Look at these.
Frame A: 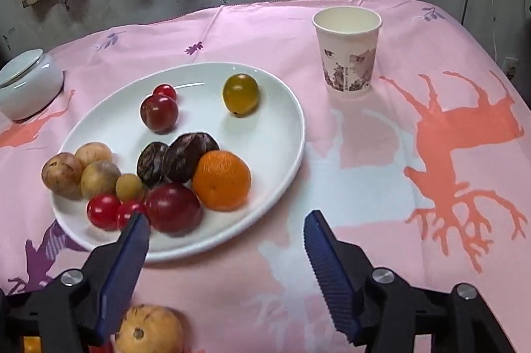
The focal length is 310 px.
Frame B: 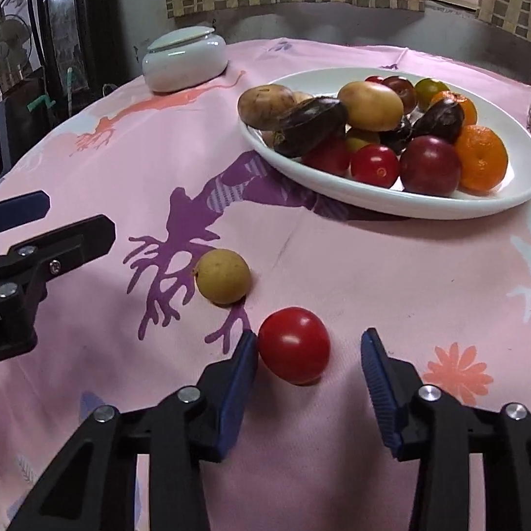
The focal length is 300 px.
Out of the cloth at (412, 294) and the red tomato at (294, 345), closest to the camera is the red tomato.
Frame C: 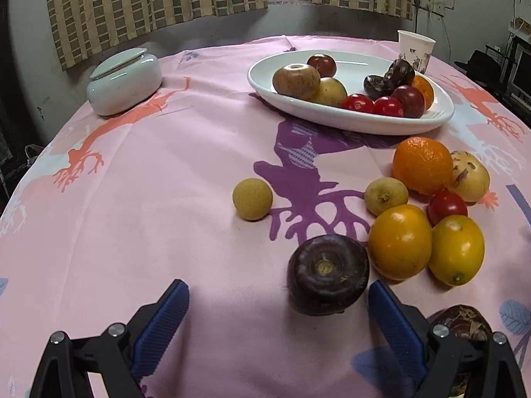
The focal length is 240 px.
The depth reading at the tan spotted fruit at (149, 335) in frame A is 155 millimetres.
